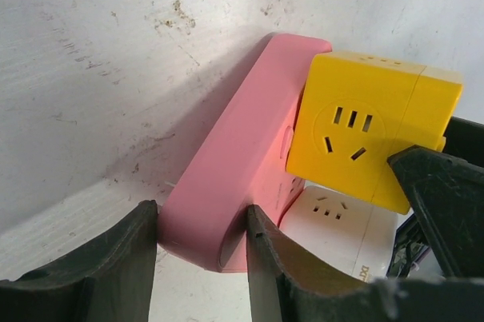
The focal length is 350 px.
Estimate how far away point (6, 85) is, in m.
0.126
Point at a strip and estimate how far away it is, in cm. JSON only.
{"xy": [237, 167], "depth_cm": 14.5}
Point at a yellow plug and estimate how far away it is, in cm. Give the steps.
Pixel: (357, 131)
Edge pixels: (301, 101), (443, 148)
Size in pixels = sqrt((443 - 301)^2 + (148 - 101)^2) = 150 px
Real size ≈ 6.1 cm
Depth = focal length * real size / size in pixels = 350 * 6.1 / 150 = 14.2 cm
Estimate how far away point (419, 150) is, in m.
0.133
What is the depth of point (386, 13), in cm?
26.0
